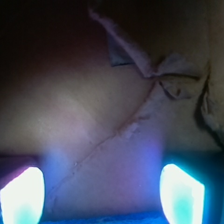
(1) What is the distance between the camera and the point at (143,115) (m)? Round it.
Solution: 0.07 m
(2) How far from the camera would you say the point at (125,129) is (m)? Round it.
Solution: 0.07 m
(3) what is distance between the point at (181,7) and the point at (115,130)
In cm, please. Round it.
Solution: 6 cm
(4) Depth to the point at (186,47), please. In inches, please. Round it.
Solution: 3 in
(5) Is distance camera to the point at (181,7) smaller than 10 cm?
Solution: yes
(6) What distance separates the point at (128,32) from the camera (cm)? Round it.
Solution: 7 cm
